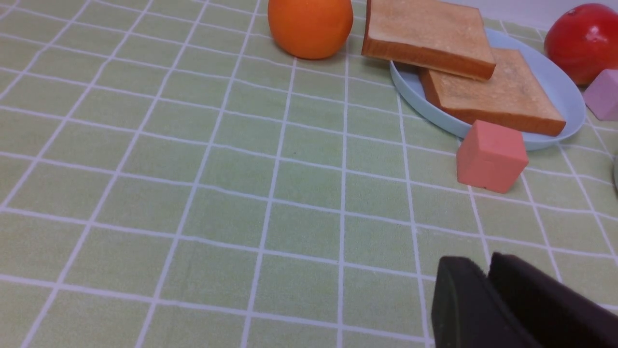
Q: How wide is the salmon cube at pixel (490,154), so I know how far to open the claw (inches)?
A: 1.9 in
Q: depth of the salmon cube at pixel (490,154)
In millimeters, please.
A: 303 mm
